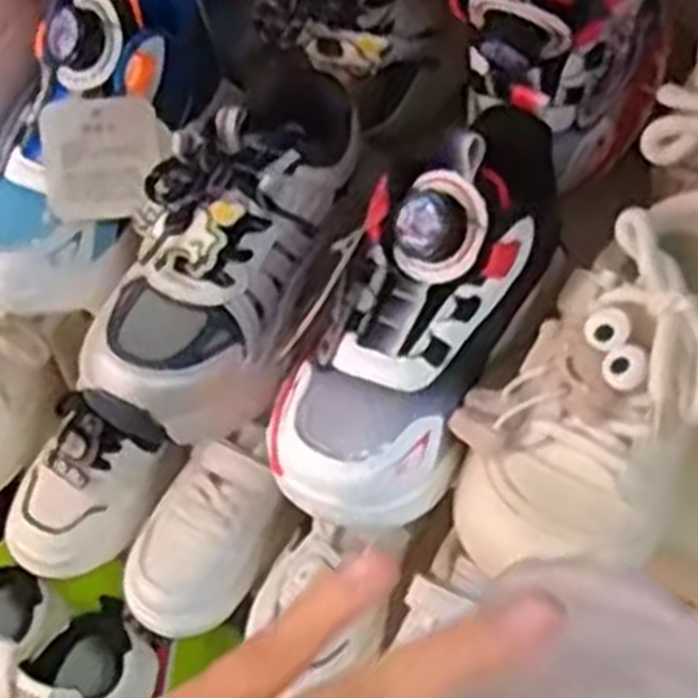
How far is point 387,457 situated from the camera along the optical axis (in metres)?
0.44

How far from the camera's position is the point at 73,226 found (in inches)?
19.83

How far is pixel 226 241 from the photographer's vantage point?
0.46m

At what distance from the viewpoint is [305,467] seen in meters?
0.44

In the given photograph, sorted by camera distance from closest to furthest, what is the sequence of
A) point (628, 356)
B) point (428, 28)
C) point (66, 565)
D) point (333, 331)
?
1. point (628, 356)
2. point (333, 331)
3. point (428, 28)
4. point (66, 565)

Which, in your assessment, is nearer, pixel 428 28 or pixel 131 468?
pixel 428 28

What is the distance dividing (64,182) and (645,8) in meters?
0.26

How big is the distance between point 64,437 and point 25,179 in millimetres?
216

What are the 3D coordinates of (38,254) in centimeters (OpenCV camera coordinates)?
(-14.0, -4.3, 49.8)

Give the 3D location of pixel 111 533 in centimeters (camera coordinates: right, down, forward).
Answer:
(-15.0, 11.6, 68.7)

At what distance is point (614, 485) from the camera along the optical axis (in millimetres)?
435

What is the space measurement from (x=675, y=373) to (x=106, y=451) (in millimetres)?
385

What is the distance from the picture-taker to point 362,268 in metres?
0.47

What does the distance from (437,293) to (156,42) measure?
0.570ft

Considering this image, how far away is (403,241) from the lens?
447 mm

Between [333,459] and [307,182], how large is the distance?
0.376 feet

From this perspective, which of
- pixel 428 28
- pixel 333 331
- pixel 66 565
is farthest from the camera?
pixel 66 565

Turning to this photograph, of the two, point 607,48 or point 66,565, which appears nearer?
point 607,48

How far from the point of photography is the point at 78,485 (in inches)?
26.85

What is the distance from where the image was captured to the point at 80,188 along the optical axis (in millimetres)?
500

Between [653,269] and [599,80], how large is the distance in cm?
10.8

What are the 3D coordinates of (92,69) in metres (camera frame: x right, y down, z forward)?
(-0.115, -0.125, 0.506)

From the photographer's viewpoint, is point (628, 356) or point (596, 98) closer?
point (628, 356)
